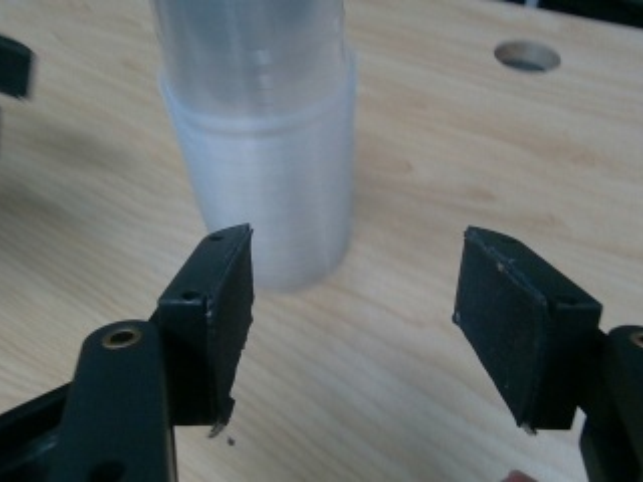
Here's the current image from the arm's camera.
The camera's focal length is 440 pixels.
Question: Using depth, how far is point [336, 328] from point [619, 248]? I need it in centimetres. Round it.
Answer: Around 15 centimetres.

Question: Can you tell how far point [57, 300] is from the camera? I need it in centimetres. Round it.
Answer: Maybe 21 centimetres.

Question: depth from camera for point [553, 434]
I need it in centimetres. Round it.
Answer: That's 17 centimetres.

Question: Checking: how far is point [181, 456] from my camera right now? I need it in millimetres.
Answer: It's about 164 millimetres away.

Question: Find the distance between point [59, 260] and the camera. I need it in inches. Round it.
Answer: 9 inches.

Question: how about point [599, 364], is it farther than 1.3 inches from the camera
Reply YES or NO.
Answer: YES

